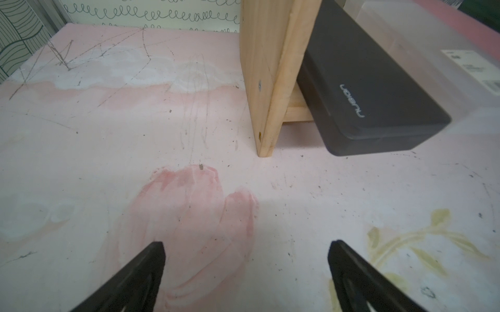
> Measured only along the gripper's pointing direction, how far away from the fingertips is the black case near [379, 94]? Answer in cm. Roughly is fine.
5 centimeters.
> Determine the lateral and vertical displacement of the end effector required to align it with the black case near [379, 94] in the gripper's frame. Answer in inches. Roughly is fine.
3 inches to the right and 3 inches up.
